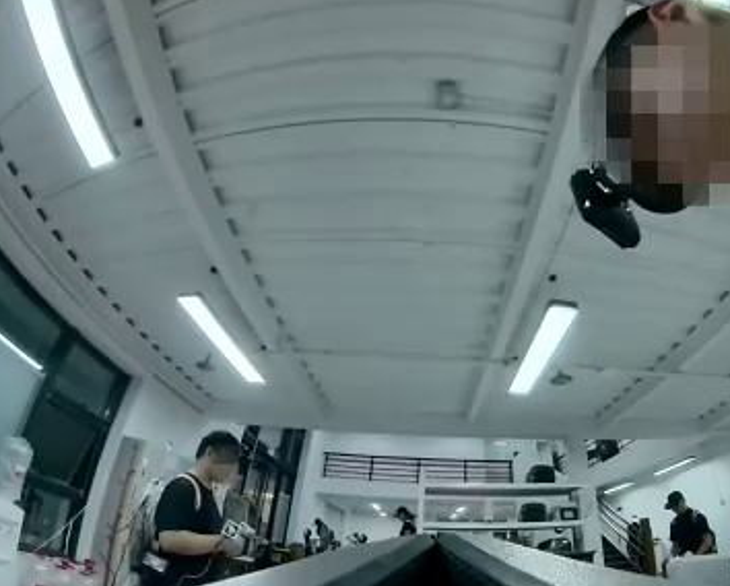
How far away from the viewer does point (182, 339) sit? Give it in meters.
3.46 meters
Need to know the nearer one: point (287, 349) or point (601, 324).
point (601, 324)
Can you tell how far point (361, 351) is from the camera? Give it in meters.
3.10 meters
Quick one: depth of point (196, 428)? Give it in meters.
4.34 meters
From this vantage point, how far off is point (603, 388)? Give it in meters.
3.00 meters
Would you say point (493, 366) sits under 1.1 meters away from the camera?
no
